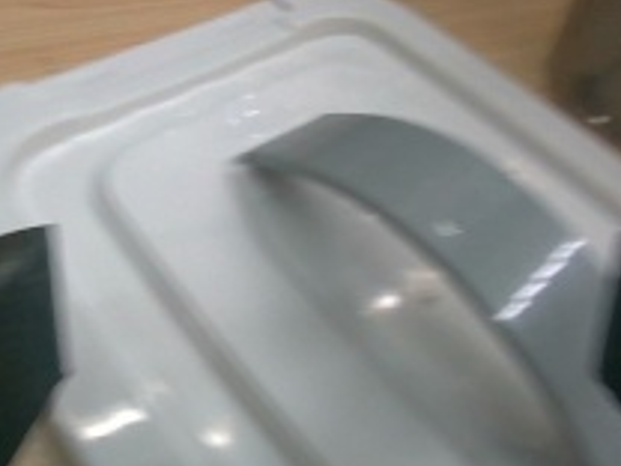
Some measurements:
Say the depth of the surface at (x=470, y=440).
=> about 149 mm
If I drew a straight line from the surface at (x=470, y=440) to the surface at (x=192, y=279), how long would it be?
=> about 76 mm
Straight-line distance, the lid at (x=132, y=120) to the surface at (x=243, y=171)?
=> about 38 mm
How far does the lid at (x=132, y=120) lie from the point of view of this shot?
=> about 194 mm
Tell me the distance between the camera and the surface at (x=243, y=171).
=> about 188 mm
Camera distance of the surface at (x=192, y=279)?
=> about 162 mm
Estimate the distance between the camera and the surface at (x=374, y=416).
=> about 148 mm
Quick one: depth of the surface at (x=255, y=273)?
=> about 167 mm
